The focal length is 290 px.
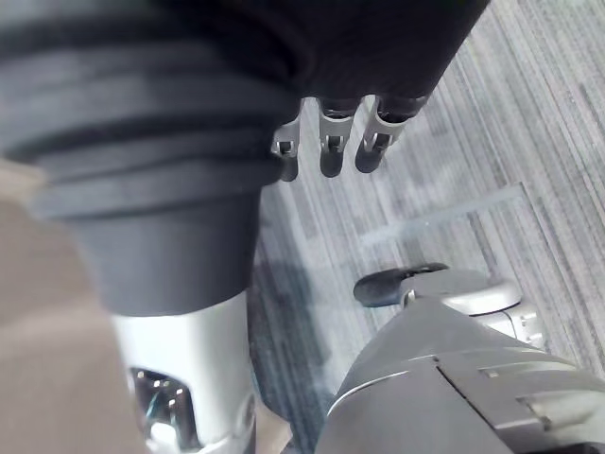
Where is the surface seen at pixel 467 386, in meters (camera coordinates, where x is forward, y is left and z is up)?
(0.105, -0.063, -0.054)

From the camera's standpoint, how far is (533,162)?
1.692 feet

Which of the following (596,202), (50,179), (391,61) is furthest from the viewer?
(596,202)

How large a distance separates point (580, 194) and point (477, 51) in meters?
0.329

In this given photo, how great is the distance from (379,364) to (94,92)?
0.151 meters

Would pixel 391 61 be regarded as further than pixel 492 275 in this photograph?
No

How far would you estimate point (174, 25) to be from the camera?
40 millimetres

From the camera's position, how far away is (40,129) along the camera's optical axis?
1.67 inches

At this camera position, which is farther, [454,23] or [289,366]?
[289,366]

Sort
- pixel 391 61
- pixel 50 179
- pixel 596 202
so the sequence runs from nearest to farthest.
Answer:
pixel 50 179, pixel 391 61, pixel 596 202

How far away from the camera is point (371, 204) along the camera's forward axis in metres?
0.601

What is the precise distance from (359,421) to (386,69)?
0.381ft

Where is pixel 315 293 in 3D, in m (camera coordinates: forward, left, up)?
(0.627, -0.045, -0.122)

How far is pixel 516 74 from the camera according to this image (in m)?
0.534

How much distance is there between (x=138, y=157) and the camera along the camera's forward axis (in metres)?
0.046

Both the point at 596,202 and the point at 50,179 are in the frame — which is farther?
the point at 596,202

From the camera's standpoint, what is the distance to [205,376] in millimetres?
57

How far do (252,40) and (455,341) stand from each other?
0.160 meters

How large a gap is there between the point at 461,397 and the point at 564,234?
1.885 feet

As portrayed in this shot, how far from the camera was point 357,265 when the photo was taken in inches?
23.72

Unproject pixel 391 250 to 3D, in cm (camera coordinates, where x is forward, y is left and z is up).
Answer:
(58.2, -19.8, -2.5)

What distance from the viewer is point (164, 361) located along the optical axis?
5.5 centimetres
